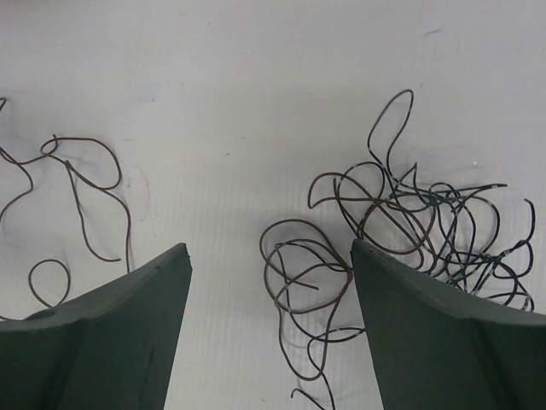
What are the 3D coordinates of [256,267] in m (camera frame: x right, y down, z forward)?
(-0.013, 0.041, 0.238)

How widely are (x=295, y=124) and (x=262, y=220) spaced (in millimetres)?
72

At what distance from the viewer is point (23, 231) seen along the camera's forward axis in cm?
28.6

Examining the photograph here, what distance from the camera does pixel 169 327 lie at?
118 millimetres

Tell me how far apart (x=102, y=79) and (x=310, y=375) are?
0.279 meters

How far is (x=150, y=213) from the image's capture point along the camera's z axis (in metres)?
0.258

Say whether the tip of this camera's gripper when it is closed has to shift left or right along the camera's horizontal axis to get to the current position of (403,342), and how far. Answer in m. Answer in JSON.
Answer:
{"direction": "right", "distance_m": 0.038}

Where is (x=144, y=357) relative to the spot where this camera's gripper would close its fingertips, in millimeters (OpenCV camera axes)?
(-36, 25, -54)

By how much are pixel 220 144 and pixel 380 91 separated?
117 mm

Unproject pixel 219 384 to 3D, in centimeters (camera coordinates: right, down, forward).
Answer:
(-4.0, 12.9, 24.3)

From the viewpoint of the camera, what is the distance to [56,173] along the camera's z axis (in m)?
0.279

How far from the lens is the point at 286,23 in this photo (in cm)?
23.6

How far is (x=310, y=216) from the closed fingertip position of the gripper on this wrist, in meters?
0.085

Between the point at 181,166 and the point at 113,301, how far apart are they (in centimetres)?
18.0

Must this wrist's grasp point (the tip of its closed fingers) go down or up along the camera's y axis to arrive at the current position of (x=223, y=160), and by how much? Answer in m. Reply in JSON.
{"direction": "up", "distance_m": 0.054}

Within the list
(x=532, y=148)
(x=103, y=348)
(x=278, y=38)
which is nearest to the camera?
(x=103, y=348)

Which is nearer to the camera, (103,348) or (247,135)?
(103,348)

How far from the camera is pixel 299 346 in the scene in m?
0.230

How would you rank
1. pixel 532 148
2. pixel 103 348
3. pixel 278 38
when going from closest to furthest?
pixel 103 348, pixel 532 148, pixel 278 38

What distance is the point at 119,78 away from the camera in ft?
0.873

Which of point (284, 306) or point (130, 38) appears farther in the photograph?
point (130, 38)

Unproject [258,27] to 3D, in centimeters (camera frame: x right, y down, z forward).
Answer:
(-1.1, -13.2, 24.0)

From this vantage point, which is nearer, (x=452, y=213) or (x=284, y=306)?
(x=452, y=213)

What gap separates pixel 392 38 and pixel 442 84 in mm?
45

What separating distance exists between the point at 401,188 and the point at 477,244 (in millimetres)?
57

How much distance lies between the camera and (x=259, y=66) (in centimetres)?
24.0

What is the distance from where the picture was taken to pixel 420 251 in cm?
21.3
